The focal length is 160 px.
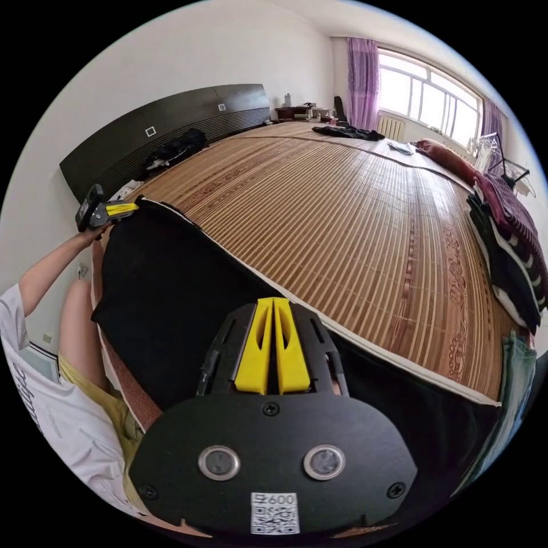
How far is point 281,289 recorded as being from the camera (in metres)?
0.230

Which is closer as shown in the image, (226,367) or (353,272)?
(226,367)

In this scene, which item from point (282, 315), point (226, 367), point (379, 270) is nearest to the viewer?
point (226, 367)

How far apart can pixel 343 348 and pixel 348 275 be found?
117 millimetres

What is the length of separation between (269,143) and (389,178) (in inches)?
24.49

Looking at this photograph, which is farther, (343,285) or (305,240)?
(305,240)

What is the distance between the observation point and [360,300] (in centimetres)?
21.0

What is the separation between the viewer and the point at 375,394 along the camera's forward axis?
0.403 feet

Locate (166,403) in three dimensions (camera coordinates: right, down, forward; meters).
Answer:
(-0.143, 0.168, 0.151)

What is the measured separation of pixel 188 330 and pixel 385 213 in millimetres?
454

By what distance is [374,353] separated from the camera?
0.145m

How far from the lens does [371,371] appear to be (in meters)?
0.136

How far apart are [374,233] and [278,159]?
47.1cm

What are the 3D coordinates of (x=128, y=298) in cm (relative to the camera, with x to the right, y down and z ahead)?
(-28.6, 3.7, 24.2)

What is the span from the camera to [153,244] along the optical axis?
312 millimetres

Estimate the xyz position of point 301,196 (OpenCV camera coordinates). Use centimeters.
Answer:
(7.0, -20.4, 35.7)

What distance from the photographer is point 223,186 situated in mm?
435

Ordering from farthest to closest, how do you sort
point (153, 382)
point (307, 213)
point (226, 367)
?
point (307, 213) → point (153, 382) → point (226, 367)

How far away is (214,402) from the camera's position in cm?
4.5

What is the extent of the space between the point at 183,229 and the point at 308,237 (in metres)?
0.272

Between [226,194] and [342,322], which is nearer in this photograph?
[342,322]

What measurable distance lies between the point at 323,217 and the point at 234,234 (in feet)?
0.609

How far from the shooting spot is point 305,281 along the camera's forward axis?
23.6cm
